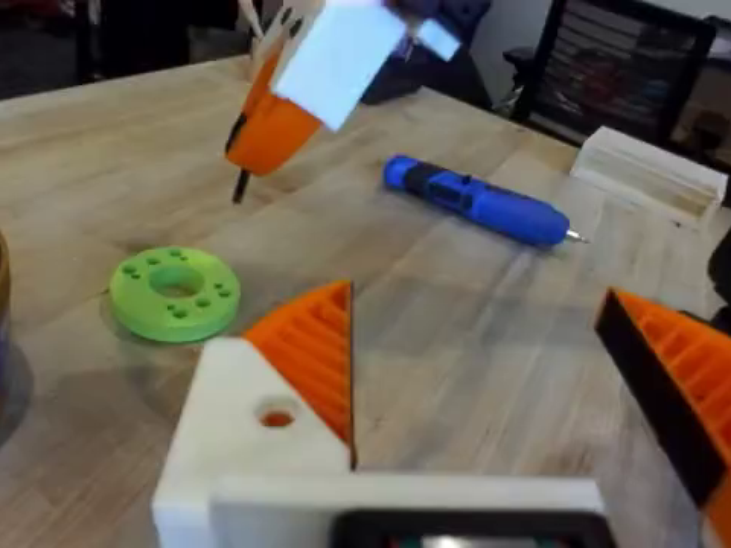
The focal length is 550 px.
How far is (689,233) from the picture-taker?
2.468 feet

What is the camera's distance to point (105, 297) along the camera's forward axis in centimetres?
40.0

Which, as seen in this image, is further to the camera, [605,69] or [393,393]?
[605,69]

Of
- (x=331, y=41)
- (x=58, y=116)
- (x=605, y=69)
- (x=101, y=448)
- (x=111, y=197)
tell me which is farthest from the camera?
(x=605, y=69)

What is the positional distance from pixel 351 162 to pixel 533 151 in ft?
1.112

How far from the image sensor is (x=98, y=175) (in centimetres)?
52.8

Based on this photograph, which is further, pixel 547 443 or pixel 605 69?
pixel 605 69

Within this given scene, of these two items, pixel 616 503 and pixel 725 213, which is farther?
pixel 725 213

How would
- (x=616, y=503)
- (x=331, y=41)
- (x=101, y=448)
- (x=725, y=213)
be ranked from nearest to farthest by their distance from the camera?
(x=331, y=41) → (x=101, y=448) → (x=616, y=503) → (x=725, y=213)

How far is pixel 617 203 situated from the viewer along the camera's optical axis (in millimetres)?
777

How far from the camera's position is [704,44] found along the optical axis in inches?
61.33

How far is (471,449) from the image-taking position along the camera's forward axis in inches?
14.60

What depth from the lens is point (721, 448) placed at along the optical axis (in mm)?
116

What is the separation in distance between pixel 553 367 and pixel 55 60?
3108mm

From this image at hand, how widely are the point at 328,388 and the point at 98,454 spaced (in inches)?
9.44

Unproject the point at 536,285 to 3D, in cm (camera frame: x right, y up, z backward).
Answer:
(16.9, -1.1, -55.5)

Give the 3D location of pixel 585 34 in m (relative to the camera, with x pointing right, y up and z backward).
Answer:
(0.650, 0.710, -1.673)

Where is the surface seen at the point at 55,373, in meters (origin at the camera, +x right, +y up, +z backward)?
(-0.193, -0.062, -0.338)

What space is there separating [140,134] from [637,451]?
570 mm

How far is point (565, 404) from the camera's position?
0.429 metres

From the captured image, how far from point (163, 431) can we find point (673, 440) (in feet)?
0.908

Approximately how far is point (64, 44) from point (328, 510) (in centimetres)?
352.6

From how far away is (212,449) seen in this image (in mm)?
102
